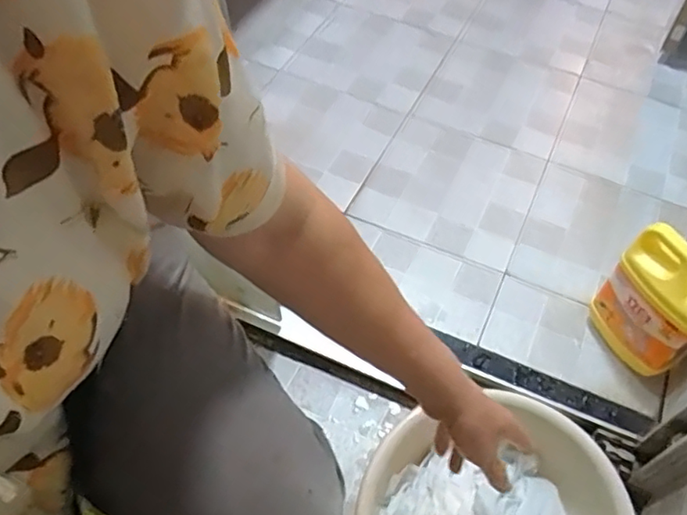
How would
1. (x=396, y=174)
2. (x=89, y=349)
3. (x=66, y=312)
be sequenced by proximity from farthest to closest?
(x=396, y=174) → (x=89, y=349) → (x=66, y=312)

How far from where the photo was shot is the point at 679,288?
71.4 centimetres

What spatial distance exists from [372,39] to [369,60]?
83 mm

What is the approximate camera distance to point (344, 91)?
1.264 metres

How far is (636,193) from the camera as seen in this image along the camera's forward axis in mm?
1055

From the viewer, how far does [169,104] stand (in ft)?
0.886

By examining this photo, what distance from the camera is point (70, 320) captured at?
0.973ft

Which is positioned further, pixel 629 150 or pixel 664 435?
pixel 629 150

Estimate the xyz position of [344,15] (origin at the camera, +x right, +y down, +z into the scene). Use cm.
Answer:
(0.4, -59.0, 142.0)

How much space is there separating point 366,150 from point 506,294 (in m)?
0.412

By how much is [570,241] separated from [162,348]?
30.54 inches

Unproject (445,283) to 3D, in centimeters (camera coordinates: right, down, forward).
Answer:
(16.8, 4.2, 93.8)

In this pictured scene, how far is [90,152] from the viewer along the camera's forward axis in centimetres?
25.2

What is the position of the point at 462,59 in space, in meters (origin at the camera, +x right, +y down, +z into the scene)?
(0.292, -0.483, 1.397)

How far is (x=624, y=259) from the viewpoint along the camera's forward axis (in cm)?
77.5

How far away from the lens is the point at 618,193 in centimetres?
104.4

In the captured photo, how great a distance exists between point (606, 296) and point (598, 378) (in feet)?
0.408

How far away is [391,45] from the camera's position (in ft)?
4.321

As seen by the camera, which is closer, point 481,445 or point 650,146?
point 481,445

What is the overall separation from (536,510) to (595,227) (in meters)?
0.511

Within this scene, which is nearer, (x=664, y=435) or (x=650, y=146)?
(x=664, y=435)

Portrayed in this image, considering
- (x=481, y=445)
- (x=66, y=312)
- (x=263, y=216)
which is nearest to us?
(x=66, y=312)

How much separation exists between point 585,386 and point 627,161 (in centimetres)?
53.2
